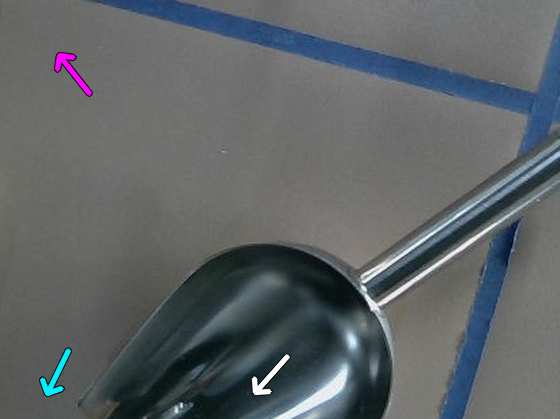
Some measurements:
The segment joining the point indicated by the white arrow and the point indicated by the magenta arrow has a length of 182 mm.
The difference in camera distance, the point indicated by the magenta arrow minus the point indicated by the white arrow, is 40 mm.
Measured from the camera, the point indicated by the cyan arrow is 307 mm away.
